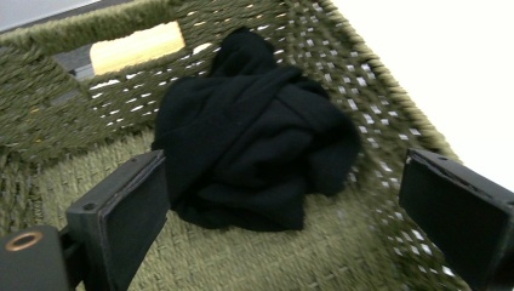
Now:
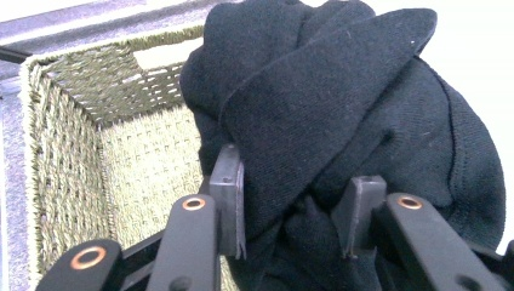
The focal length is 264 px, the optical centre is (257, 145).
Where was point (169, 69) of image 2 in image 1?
[122, 79]
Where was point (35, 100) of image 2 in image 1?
out of view
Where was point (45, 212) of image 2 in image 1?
out of view
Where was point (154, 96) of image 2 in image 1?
[111, 118]
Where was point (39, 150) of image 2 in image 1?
out of view
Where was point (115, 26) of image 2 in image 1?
hidden
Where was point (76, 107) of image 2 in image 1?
out of view
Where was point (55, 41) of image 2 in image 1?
hidden
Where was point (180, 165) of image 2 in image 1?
hidden
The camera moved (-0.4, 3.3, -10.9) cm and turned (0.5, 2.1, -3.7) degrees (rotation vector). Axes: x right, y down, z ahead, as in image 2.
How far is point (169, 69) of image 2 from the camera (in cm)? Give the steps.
In image 1: (122, 79)
Lens distortion: small
With the camera's turn undone = (122, 79) rotated by (-0.5, -2.1, 3.7) degrees = (114, 71)
Shift in x = 114 - 169 = -55 px
Pixels from centre = 114 - 257 = -143 px
Depth = (focal length × move right - pixels from centre × move ahead) / shift = (264 × (-0.4) - (-143) × (-10.9)) / (-55) = (-105.6 - 1558.7) / (-55) = -1664.3 / (-55) = 30.3 cm
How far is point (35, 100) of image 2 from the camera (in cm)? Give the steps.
In image 1: out of view, so can't triangulate
Depth by eye ≈ 22.4 cm
